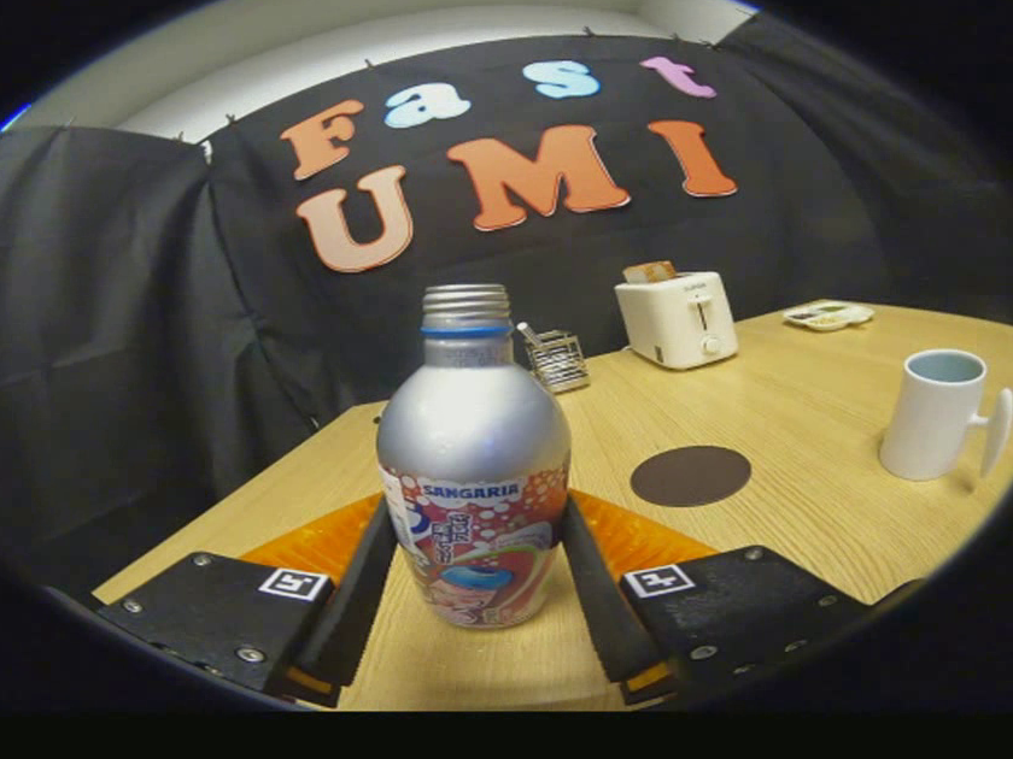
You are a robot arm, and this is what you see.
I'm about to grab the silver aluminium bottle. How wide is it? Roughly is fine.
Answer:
5 cm
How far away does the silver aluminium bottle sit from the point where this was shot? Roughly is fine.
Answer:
10 cm
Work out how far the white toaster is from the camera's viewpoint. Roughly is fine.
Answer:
50 cm
